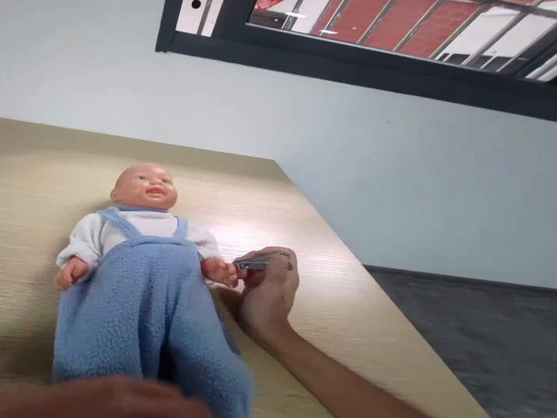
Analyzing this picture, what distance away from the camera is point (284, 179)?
75.1 cm

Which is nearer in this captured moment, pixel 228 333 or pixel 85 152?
pixel 228 333

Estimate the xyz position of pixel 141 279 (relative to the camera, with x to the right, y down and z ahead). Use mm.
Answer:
(-124, 95, 220)

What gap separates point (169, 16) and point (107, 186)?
49.9 centimetres

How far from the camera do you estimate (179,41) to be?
455mm

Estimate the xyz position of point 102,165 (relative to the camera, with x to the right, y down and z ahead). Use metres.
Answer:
(-0.346, -0.116, 0.414)

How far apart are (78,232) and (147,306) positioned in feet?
0.527

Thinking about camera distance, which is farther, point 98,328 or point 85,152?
point 85,152

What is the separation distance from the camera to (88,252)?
0.782 ft

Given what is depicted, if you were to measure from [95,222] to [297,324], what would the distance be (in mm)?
314

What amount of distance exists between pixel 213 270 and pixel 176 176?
0.327m

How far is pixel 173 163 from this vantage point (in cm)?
55.3

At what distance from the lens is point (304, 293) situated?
43.2 cm

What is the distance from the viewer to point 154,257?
0.249 meters

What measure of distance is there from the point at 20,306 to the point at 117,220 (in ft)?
0.537

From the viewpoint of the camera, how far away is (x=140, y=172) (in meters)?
0.321

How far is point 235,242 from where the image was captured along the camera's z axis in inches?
17.60

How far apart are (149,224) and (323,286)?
0.970 ft

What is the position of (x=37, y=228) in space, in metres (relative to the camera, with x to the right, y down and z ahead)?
(-0.341, 0.051, 0.265)

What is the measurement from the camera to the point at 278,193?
65.9 cm

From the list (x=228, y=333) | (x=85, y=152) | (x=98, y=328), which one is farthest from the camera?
(x=85, y=152)

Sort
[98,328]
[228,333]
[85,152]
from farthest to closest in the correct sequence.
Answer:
1. [85,152]
2. [228,333]
3. [98,328]
